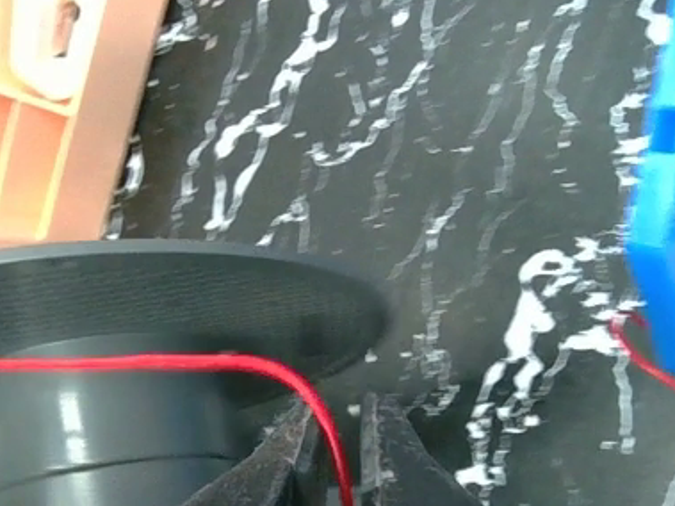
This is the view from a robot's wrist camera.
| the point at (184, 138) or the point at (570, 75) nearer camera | the point at (570, 75) |
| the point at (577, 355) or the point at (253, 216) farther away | the point at (253, 216) |
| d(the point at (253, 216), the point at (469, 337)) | 0.156 metres |
